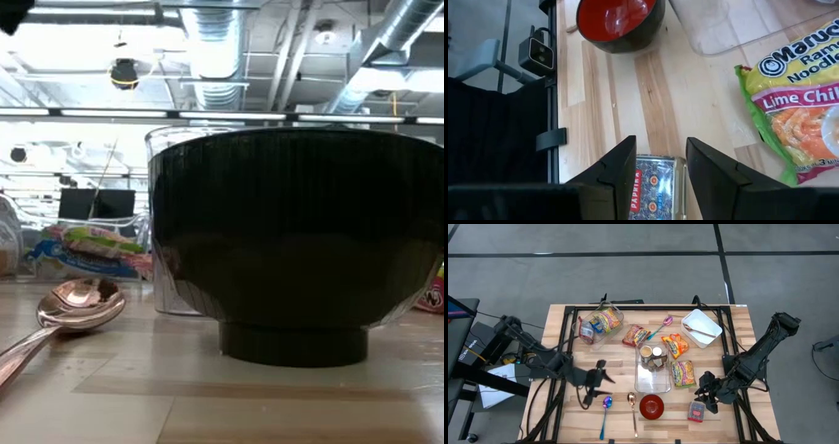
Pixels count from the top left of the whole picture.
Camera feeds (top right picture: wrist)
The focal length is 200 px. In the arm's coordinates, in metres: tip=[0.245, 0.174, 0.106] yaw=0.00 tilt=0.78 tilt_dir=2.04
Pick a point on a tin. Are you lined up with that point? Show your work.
Tin: pixel (654, 183)
Where the gripper would land if lowered straight down: (698, 160)
Gap right in the image: about -0.034 m
Gap up in the image: about -0.022 m
Image right, in the arm's axes = (cos(yaw), sin(yaw)) = (cos(0.00), sin(0.00)) = (1.000, 0.000)
Image up, in the arm's axes = (-sin(yaw), cos(yaw)) = (0.000, 1.000)
Move = gap right * image right + gap up * image up = -0.034 * (1.000, 0.000) + (-0.022) * (0.000, 1.000) = (-0.034, -0.022) m
New position = tip + move = (0.245, 0.174) + (-0.034, -0.022) = (0.211, 0.152) m
Length of the move = sqrt((-0.034)^2 + (-0.022)^2) = 0.040 m
Lined up (within 0.02 m)? 0.040 >= 0.02, so no
